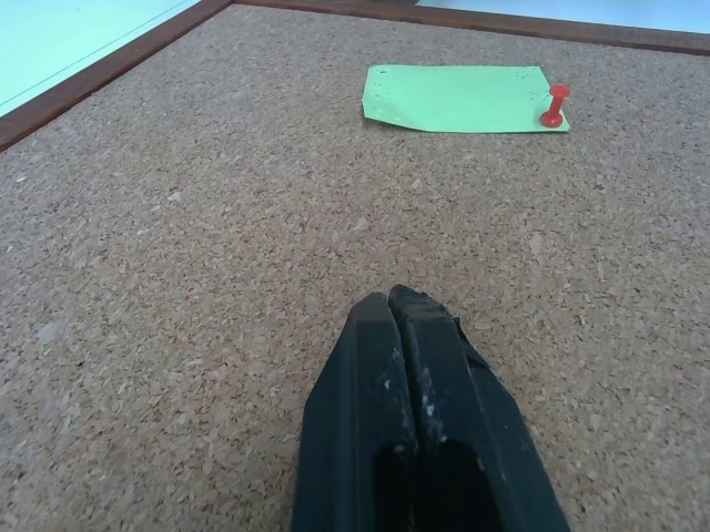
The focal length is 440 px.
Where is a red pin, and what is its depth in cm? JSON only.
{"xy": [554, 105], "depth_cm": 15.3}
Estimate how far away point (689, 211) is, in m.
0.129
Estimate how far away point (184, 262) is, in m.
0.121
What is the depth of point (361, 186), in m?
0.140
